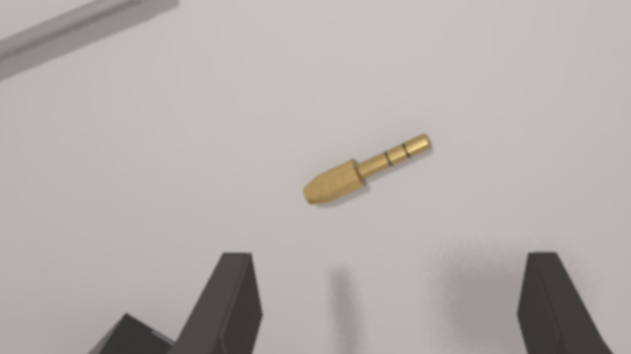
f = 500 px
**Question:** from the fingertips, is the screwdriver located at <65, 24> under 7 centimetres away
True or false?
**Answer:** false

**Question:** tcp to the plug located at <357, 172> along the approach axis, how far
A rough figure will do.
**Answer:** 7 centimetres

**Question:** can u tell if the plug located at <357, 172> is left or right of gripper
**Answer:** left

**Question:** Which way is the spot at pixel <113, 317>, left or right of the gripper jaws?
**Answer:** left

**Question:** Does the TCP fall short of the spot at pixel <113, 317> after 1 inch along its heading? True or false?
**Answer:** true

